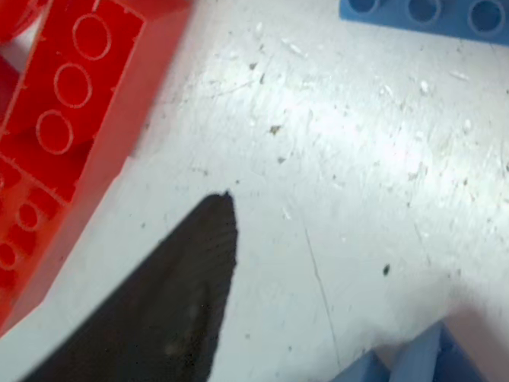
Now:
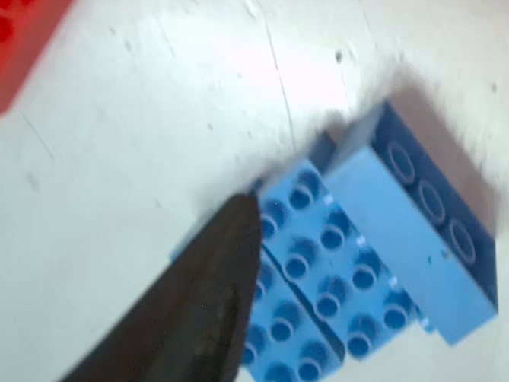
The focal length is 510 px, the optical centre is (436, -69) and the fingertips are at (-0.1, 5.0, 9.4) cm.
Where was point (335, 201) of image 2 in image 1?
out of view
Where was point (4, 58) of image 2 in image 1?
[29, 270]
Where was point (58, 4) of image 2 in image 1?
[85, 206]
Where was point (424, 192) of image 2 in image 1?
out of view
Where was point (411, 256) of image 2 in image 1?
out of view
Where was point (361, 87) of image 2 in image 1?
[412, 305]
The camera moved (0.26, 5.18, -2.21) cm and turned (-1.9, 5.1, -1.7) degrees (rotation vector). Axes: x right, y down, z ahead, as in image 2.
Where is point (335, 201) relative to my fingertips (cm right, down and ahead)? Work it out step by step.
Match in image 1: out of view, so can't triangulate
Depth ≈ 15.7 cm
Right of the camera ≈ -3.1 cm
Down from the camera ≈ 7.8 cm
From the fingertips = (right, down, depth) − fingertips = (-3.1, 7.8, 15.7) − (-0.1, 5.0, 9.4) = (-3.0, 2.8, 6.3) cm
Would closing now pinch that exact spot? no
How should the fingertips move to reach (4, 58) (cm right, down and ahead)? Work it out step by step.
Match in image 1: (29, 270)
Lens distortion: small
Corrected for the turn = (29, 270) rotated by (1.9, -5.1, 1.7) degrees = (-51, 259)
Parallax in y = 259 − 58 = 201 px
Pixels from centre = 259 − (-69) = 328 px
Depth = (focal length × move down − pixels from centre × move ahead) ÷ parallax = (510 × 5.18 − 328 × (-2.21)) ÷ 201 = (2641.8 − (-724.88)) ÷ 201 = 3366.68 ÷ 201 = 16.7 cm
Right of the camera ≈ -14.2 cm
Down from the camera ≈ 3.9 cm
From the fingertips = (right, down, depth) − fingertips = (-14.2, 3.9, 16.7) − (-0.1, 5.0, 9.4) = (-14.1, -1.1, 7.3) cm
Would closing now pinch that exact spot? no
